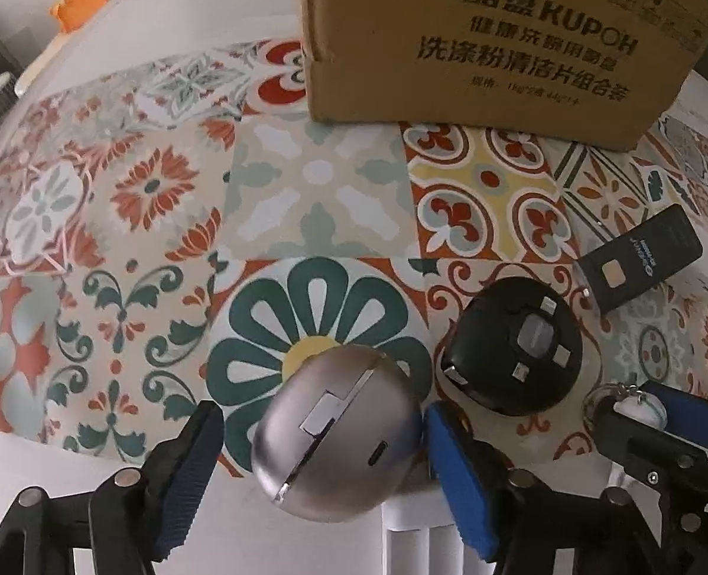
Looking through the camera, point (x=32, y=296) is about 143 mm away.
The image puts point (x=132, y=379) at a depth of 132 mm.
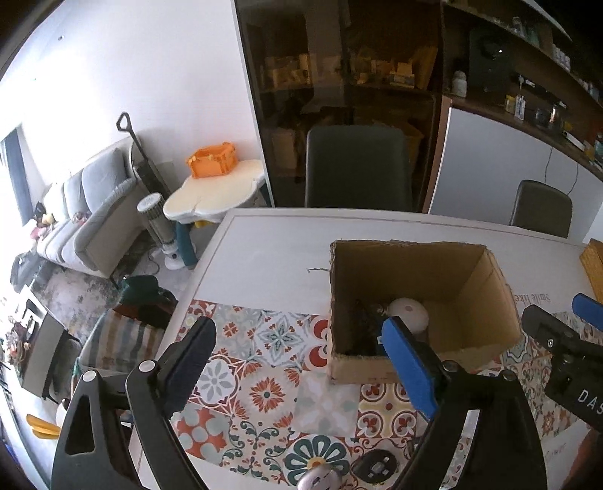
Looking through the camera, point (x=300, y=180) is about 1207 mm away.
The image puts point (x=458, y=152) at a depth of 733 mm.
